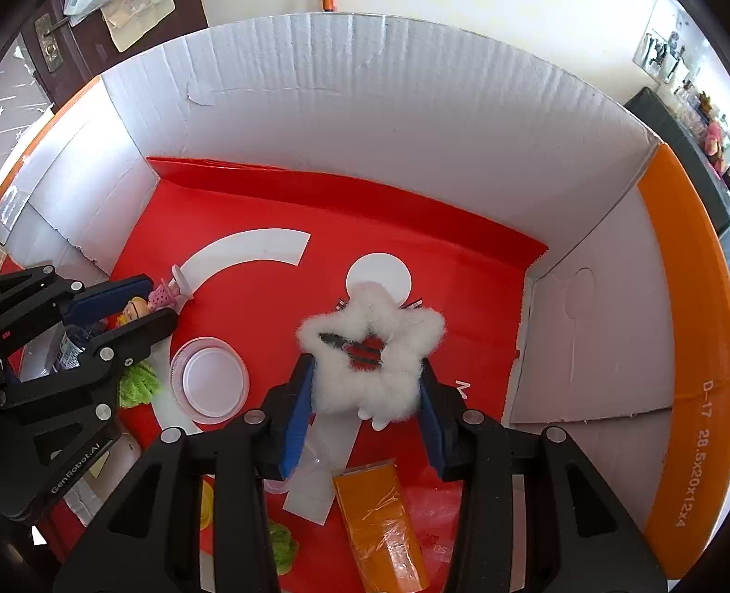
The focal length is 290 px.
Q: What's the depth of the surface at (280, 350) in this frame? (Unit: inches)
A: 5.7 in, roughly.
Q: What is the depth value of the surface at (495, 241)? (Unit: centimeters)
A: 15.6 cm or so.
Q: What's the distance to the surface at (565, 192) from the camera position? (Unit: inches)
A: Roughly 4.3 in.
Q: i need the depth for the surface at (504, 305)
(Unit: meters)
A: Roughly 0.157 m.
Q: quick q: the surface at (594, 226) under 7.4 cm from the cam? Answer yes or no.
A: no
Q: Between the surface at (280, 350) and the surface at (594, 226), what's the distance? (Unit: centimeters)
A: Roughly 18.8 cm in a straight line.
